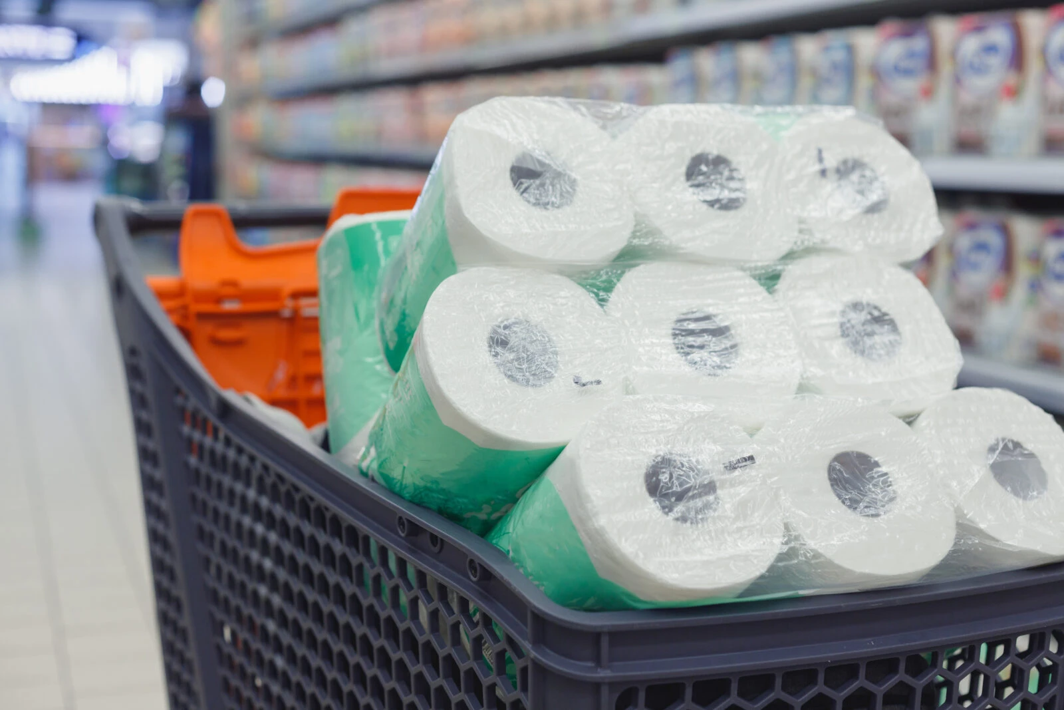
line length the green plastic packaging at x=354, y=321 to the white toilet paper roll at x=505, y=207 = 0.253 meters
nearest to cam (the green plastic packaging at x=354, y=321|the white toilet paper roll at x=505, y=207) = the white toilet paper roll
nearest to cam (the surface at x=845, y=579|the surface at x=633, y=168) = the surface at x=845, y=579
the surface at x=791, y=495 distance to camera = 0.954 meters
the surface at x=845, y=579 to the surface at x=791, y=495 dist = 0.059 meters
